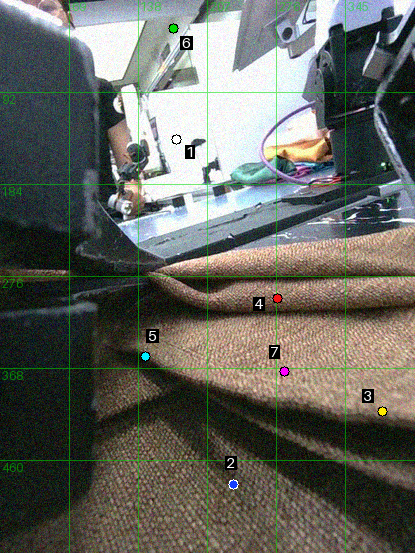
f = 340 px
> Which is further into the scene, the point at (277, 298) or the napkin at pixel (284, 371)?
point at (277, 298)
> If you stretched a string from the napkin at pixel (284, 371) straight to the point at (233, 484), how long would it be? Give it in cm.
2.9
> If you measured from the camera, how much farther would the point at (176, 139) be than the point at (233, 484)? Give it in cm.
253.1
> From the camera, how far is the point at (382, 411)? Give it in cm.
6.2
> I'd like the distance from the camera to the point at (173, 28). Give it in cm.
366.5
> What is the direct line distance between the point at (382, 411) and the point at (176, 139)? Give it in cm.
277.8
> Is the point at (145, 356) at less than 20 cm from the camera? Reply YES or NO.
YES.
